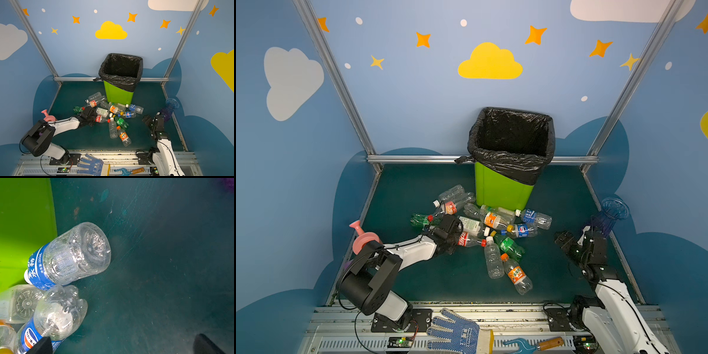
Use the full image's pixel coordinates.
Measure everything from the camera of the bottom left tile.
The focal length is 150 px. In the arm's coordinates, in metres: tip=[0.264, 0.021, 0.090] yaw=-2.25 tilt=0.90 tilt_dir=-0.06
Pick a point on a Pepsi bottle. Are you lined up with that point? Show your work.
Pepsi bottle: at (53, 320)
Where the gripper would land if lowered straight down: (162, 323)
Error right in the image ≈ -0.116 m
Error up in the image ≈ 0.000 m
Image right, in the arm's axes = (cos(yaw), sin(yaw)) = (cos(-2.25), sin(-2.25)) = (-0.628, -0.778)
Image up, in the arm's axes = (-sin(yaw), cos(yaw)) = (0.778, -0.628)
Move = error right · image right + error up · image up = -0.116 · (-0.628, -0.778) + 0.000 · (0.778, -0.628) = (0.073, 0.090) m
New position = tip + move = (0.264, 0.021) + (0.073, 0.090) = (0.337, 0.111) m
Distance to move = √(0.073² + 0.090²) = 0.116 m
Lined up (within 0.02 m)? 0.116 ≥ 0.02, so no
